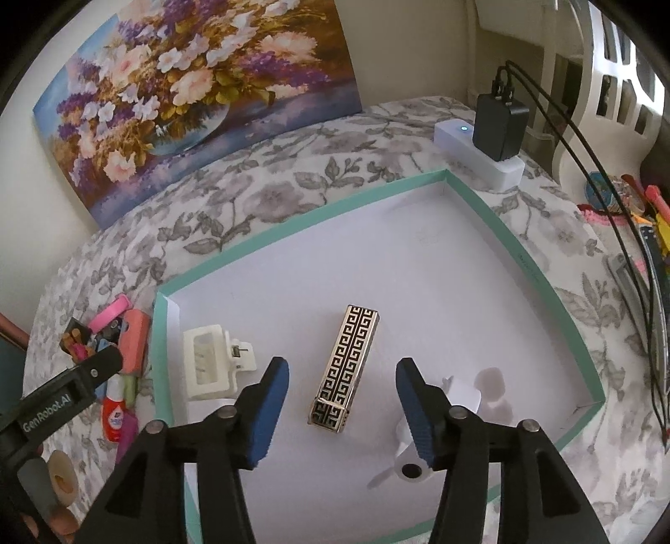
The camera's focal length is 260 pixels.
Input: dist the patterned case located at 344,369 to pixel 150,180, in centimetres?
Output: I get 47.4 centimetres.
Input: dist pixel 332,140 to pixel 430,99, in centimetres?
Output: I get 22.6 centimetres.
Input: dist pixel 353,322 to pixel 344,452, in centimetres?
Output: I get 8.4 centimetres.
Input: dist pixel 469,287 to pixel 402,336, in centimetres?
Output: I get 6.4 centimetres.
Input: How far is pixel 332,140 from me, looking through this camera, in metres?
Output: Looks like 0.305 metres.
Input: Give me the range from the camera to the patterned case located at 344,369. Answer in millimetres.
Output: Looks like 148 millimetres.
